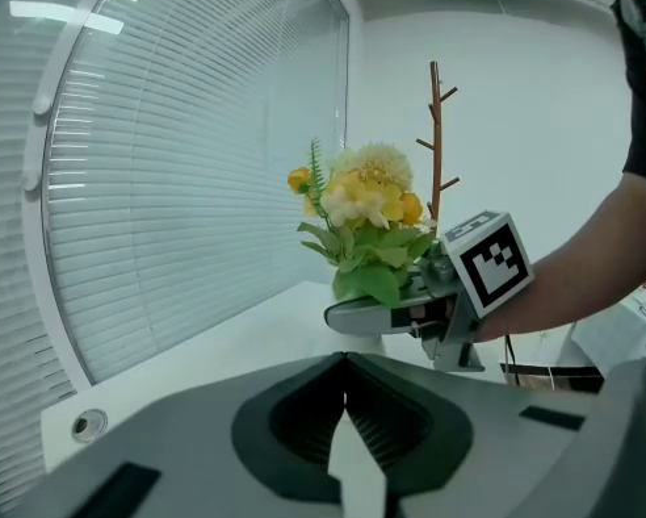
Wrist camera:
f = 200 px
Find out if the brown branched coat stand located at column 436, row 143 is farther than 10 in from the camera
yes

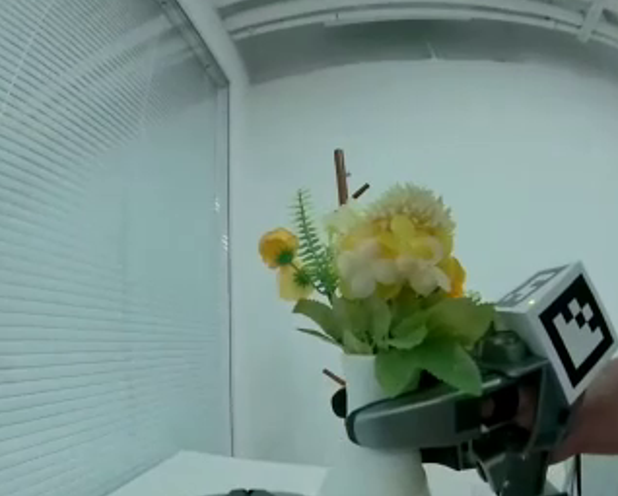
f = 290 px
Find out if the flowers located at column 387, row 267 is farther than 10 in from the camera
no

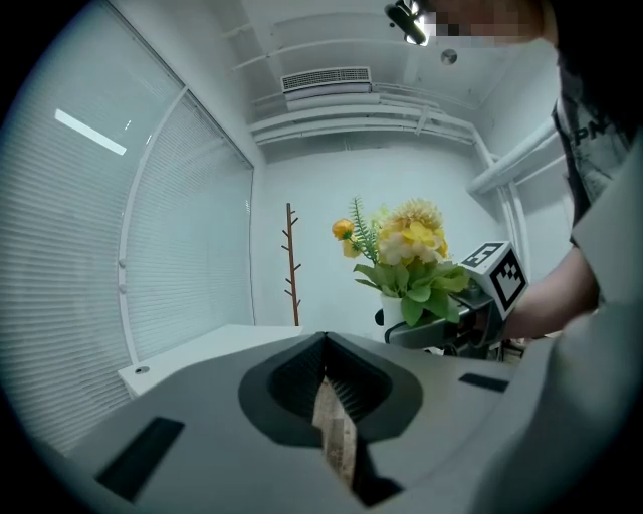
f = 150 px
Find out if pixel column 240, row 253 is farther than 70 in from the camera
no

